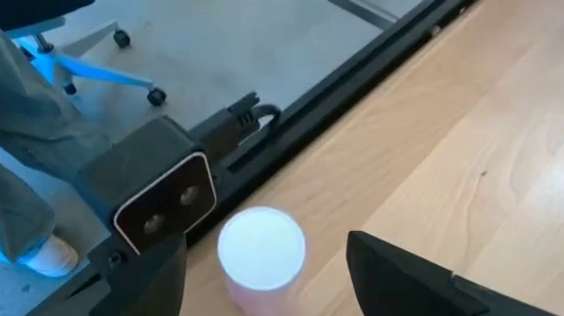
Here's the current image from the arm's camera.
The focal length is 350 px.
Looking through the camera, the white cap is about ten centimetres away.
